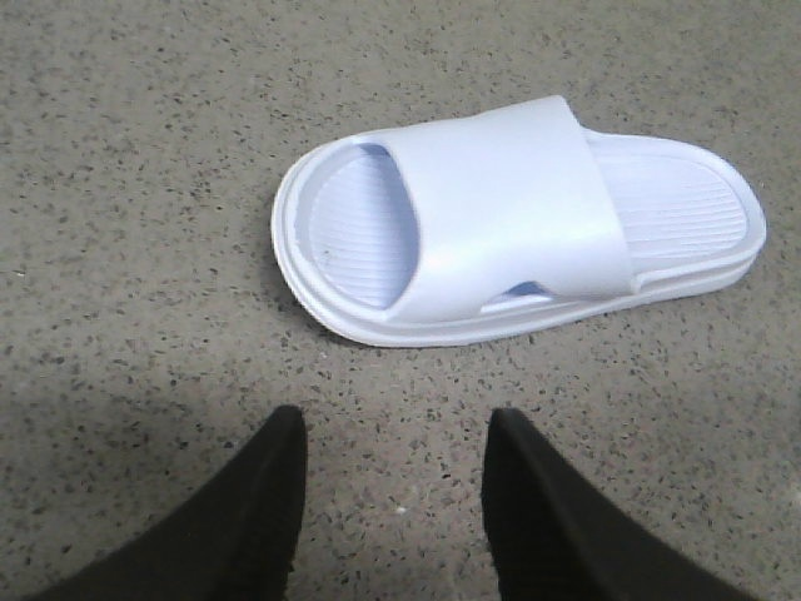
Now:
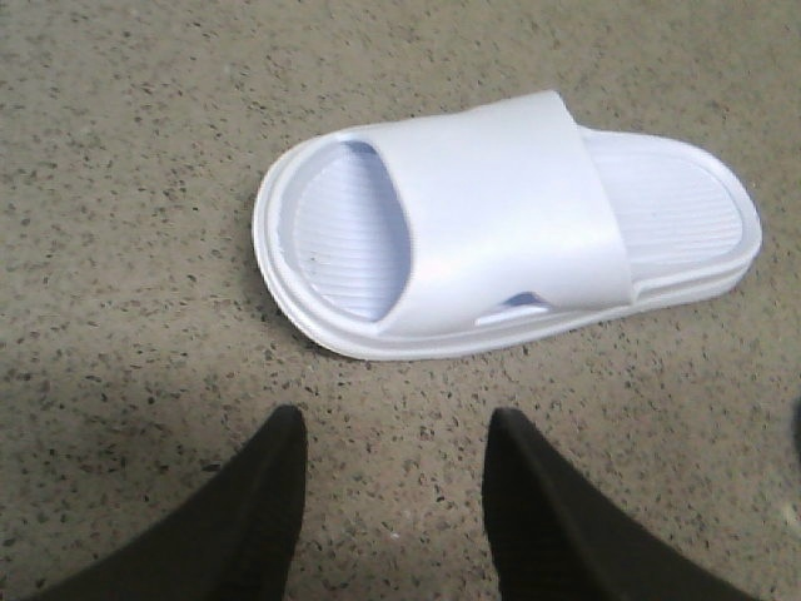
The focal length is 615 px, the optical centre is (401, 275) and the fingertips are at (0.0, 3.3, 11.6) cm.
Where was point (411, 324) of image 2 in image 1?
[419, 312]
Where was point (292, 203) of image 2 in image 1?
[308, 201]
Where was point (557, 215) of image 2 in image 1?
[560, 210]
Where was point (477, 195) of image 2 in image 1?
[483, 192]
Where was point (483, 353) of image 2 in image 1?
[490, 341]
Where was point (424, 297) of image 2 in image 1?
[432, 286]
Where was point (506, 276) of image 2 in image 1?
[509, 267]
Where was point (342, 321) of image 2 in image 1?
[353, 308]
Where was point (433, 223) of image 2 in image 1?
[441, 217]
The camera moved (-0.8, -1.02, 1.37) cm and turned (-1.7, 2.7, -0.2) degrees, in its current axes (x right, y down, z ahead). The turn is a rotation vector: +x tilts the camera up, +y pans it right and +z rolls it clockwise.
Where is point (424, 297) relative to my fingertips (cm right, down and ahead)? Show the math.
Match in image 1: (432, 286)
Lens distortion: small
With the camera's turn undone = (432, 286) rotated by (1.7, -2.7, 0.2) degrees = (403, 268)
Shift in y = 268 - 297 = -29 px
Pixels from centre = 268 - 275 = -7 px
Depth = (focal length * move down - pixels from centre * move ahead) / shift = (615 * (-1.02) - (-7) * 1.37) / (-29) = (-627.3 - (-9.59)) / (-29) = -617.71 / (-29) = 21.3 cm
Right of the camera = (x - centre x) * depth / focal length = (424 - 401) * 21.3 / 615 = 0.8 cm
Down from the camera = (y - centre y) * depth / focal length = (297 - 275) * 21.3 / 615 = 0.8 cm
Offset = (right, down, depth) - fingertips = (0.8, 0.8, 21.3) - (0.0, 3.3, 11.6) = (0.8, -2.5, 9.7) cm
Between the fingers? no
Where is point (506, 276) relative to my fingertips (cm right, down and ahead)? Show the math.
Match in image 1: (509, 267)
Lens distortion: small
With the camera's turn undone = (509, 267) rotated by (1.7, -2.7, 0.2) degrees = (479, 249)
Shift in x = 479 - 506 = -27 px
Pixels from centre = 479 - 401 = 78 px
Depth = (focal length * move right - pixels from centre * move ahead) / shift = (615 * (-0.8) - 78 * 1.37) / (-27) = (-492 - 106.86) / (-27) = -598.86 / (-27) = 22.2 cm
Right of the camera = (x - centre x) * depth / focal length = (506 - 401) * 22.2 / 615 = 3.8 cm
Down from the camera = (y - centre y) * depth / focal length = (276 - 275) * 22.2 / 615 = 0.0 cm
Offset = (right, down, depth) - fingertips = (3.8, 0.0, 22.2) - (0.0, 3.3, 11.6) = (3.8, -3.3, 10.6) cm
Between the fingers? no
